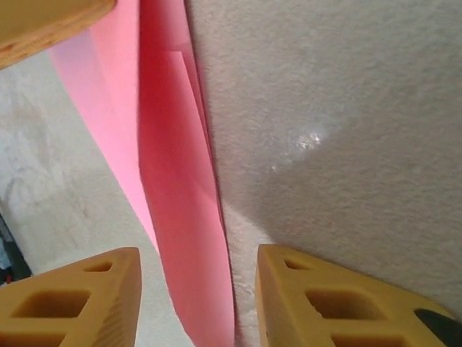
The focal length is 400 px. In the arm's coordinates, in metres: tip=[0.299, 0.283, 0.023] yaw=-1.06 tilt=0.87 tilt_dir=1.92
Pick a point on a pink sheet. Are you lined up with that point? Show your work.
Pink sheet: at (127, 73)
Spot straight below the gripper: (242, 240)
Error right in the image ≈ -0.039 m
Error up in the image ≈ 0.038 m
Image right, in the arm's axes = (cos(yaw), sin(yaw)) = (cos(-1.06), sin(-1.06)) = (0.489, -0.872)
Image up, in the arm's axes = (-sin(yaw), cos(yaw)) = (0.872, 0.489)
Move = error right * image right + error up * image up = -0.039 * (0.489, -0.872) + 0.038 * (0.872, 0.489) = (0.014, 0.053) m
Goal = tip + move = (0.299, 0.283) + (0.014, 0.053) = (0.313, 0.336) m
Distance to move = sqrt(0.014^2 + 0.053^2) = 0.055 m
Lined up (within 0.02 m)? 0.055 >= 0.02, so no
